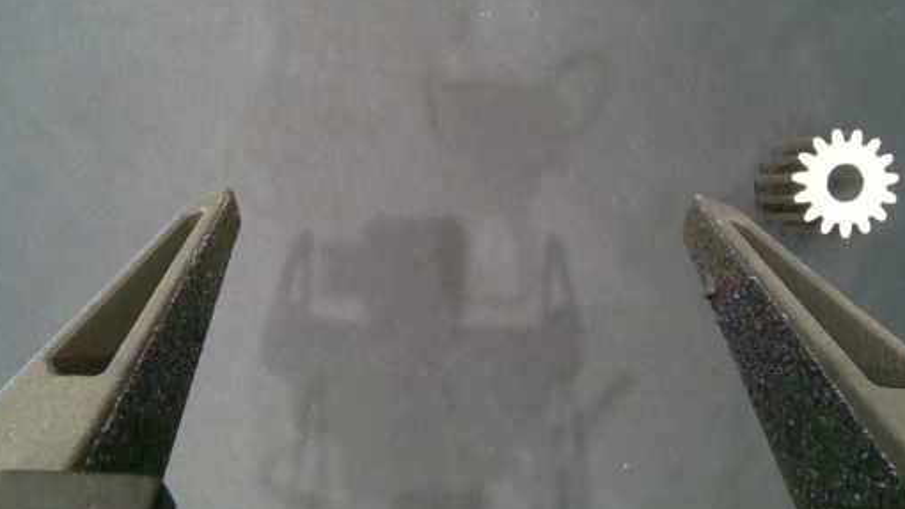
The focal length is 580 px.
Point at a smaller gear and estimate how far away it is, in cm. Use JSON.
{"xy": [797, 199], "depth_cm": 22.4}
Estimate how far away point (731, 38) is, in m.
0.247
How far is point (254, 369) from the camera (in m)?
0.247
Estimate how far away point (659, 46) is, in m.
0.247
